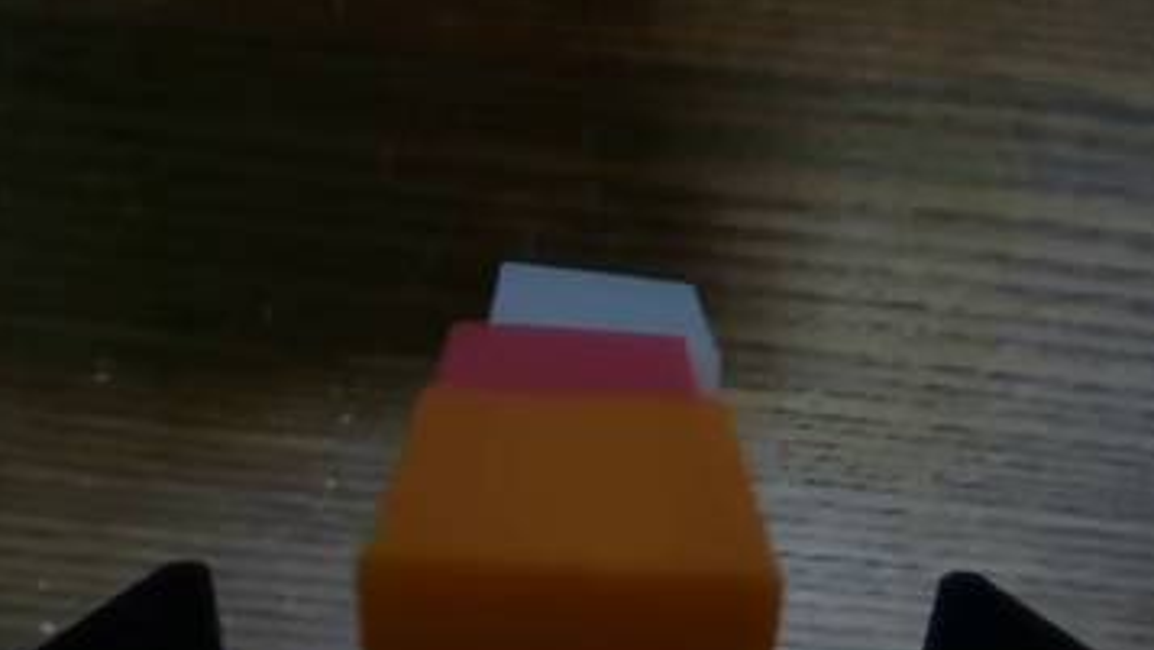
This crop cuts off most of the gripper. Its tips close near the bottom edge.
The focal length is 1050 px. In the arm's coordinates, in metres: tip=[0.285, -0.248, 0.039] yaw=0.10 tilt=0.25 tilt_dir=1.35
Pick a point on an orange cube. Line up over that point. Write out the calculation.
Orange cube: pixel (567, 632)
Spot straight below the gripper: (555, 426)
Error right in the picture ≈ -0.001 m
Error up in the picture ≈ 0.020 m (measured in the arm's xy plane; from this camera angle, the point appears below the landing spot)
Picture right, in the arm's axes = (cos(yaw), sin(yaw)) = (cos(0.10), sin(0.10)) = (0.995, 0.100)
Picture up, in the arm's axes = (-sin(yaw), cos(yaw)) = (-0.100, 0.995)
Move = error right × picture right + error up × picture up = -0.001 × (0.995, 0.100) + 0.020 × (-0.100, 0.995) = (-0.003, 0.020) m
Target = tip + move = (0.285, -0.248) + (-0.003, 0.020) = (0.282, -0.228) m
Length of the move = √((-0.003)² + 0.020²) = 0.02022 m
Lined up to begin with (within 0.02 m)? 0.02022 ≥ 0.02, so no
